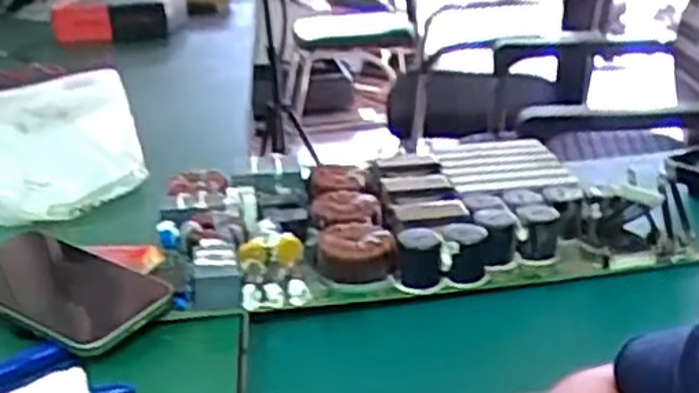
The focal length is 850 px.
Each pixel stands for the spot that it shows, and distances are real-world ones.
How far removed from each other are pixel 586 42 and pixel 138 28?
1065mm

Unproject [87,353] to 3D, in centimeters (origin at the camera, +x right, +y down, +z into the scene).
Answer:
(-15.0, 9.0, 49.3)

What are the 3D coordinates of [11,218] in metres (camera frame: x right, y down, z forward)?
(-0.266, 0.018, 0.685)

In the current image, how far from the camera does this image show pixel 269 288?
1.780 ft

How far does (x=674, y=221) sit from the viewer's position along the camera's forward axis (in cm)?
57.2

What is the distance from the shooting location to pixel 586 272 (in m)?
0.578

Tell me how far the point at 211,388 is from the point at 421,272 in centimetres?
15.3

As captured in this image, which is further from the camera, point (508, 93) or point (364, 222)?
point (508, 93)

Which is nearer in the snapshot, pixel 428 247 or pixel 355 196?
pixel 428 247

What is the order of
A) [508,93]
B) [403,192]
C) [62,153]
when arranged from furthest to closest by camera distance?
1. [508,93]
2. [62,153]
3. [403,192]

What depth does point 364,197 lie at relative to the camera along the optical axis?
2.113 ft

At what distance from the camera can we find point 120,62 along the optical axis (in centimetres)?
163.4

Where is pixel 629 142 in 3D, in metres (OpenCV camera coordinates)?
(0.450, -0.087, 1.358)

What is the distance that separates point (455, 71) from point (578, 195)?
197.8cm

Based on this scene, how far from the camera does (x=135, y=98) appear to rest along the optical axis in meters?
1.526

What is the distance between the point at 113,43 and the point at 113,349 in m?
1.233

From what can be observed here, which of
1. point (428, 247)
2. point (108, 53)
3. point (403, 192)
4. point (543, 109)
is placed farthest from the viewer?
point (108, 53)

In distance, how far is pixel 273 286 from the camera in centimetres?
54.3

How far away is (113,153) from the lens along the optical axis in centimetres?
73.9

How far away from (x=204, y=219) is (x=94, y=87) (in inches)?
7.26

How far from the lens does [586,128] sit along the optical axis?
138.0 cm

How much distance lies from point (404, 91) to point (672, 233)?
1.915m

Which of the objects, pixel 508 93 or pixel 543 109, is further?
pixel 508 93
